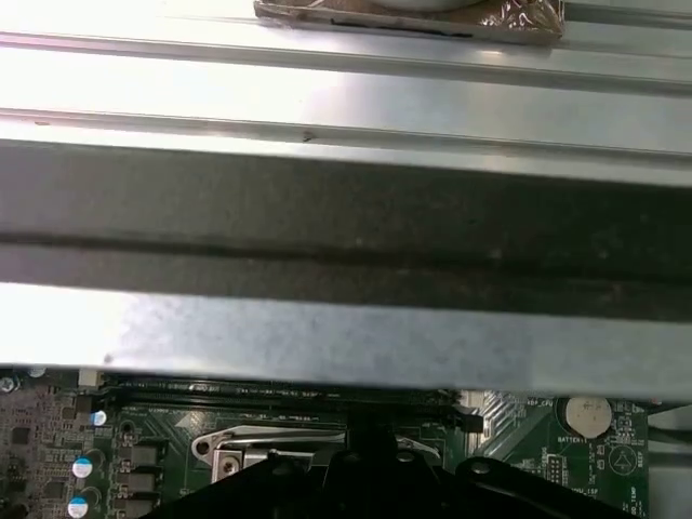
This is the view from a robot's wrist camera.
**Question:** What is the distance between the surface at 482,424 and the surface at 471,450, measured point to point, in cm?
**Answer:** Straight line: 2.0 centimeters.

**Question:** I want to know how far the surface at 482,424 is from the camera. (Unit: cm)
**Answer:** It's roughly 16.7 centimeters from the lens.

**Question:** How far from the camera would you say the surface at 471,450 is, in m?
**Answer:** Somewhere near 0.180 meters.

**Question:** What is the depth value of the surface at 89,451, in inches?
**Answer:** Approximately 6.8 inches.

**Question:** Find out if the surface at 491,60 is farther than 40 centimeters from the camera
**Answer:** No

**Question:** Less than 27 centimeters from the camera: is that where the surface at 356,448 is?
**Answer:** Yes

